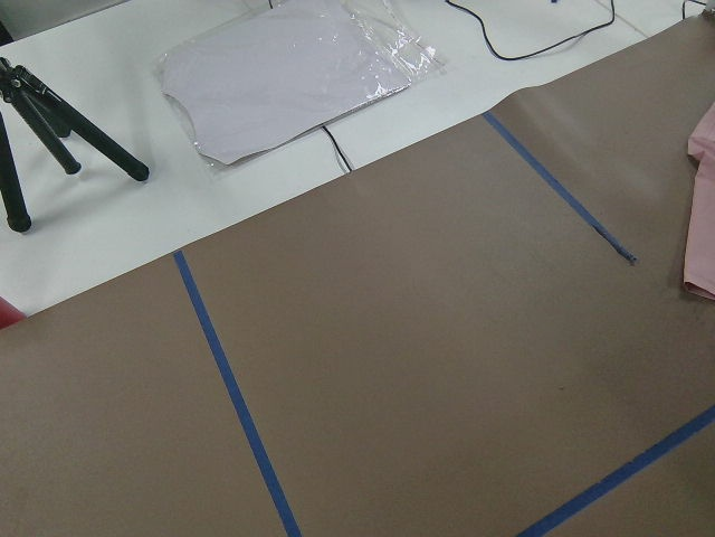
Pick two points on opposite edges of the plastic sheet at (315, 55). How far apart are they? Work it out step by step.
Real size ≈ 39.6 cm
Edge pixels: (187, 113), (396, 19)
Apparent size = √((396 - 187)² + (113 - 19)²) = 229 px
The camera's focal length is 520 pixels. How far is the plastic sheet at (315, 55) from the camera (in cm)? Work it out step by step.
Distance from the camera = focal length · real size / apparent size = 520 · 39.6 / 229 = 89.9 cm
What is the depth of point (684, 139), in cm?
60.0
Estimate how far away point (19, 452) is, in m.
0.461
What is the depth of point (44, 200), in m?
0.751
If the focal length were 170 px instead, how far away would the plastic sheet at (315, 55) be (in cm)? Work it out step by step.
Distance from the camera = focal length · real size / apparent size = 170 · 39.6 / 229 = 29.4 cm
